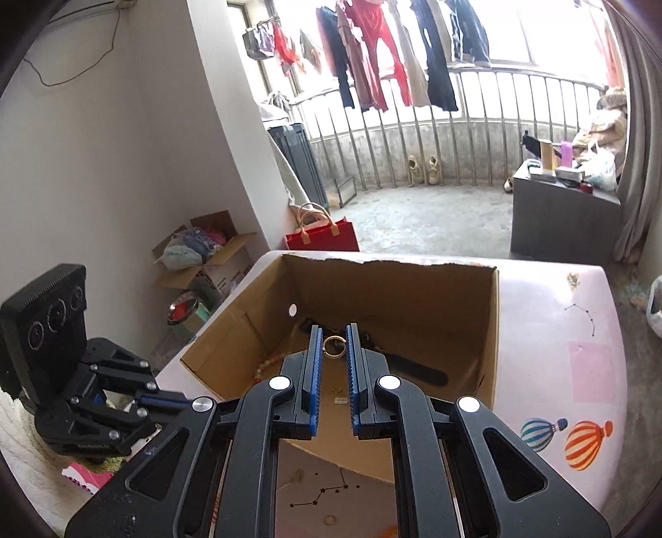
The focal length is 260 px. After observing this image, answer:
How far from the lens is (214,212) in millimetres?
1109

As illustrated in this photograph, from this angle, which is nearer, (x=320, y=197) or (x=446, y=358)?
(x=446, y=358)

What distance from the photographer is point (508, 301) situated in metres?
0.30

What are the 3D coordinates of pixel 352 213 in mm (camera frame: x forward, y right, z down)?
(1827, 96, -426)

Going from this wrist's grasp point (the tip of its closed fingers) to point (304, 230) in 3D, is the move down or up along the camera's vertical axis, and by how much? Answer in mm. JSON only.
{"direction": "up", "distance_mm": 225}

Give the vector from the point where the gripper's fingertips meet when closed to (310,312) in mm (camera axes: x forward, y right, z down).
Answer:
(254, -46, 26)

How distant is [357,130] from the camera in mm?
1850

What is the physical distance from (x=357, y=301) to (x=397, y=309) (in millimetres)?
54

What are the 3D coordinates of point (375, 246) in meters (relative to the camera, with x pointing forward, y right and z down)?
(1.385, 0.200, -0.135)

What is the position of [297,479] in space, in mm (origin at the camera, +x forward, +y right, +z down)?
(183, -41, 204)

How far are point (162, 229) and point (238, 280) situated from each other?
1.755 ft

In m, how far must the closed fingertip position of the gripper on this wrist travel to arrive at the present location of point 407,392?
0.06

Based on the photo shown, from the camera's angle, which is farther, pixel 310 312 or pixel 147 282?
pixel 147 282

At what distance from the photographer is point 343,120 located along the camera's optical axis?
1.83 m

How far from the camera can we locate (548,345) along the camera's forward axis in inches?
8.74

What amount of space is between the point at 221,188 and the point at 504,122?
6.216 feet

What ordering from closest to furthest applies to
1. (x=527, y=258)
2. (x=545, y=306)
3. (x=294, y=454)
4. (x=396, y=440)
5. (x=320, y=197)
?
1. (x=396, y=440)
2. (x=294, y=454)
3. (x=545, y=306)
4. (x=527, y=258)
5. (x=320, y=197)

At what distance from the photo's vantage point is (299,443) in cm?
21.9

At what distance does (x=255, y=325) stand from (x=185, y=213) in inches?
48.08

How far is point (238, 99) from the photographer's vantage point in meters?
0.83

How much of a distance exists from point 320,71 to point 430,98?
741 millimetres

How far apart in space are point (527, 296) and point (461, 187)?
1.76 meters

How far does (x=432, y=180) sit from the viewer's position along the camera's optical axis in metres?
1.88

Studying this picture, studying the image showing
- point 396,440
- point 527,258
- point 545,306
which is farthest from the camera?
point 527,258

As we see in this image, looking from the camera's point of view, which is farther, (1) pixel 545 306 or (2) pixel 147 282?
(2) pixel 147 282

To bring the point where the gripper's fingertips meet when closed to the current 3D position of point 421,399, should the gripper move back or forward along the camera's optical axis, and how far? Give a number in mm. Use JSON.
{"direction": "back", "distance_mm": 63}

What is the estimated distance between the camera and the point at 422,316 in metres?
0.29
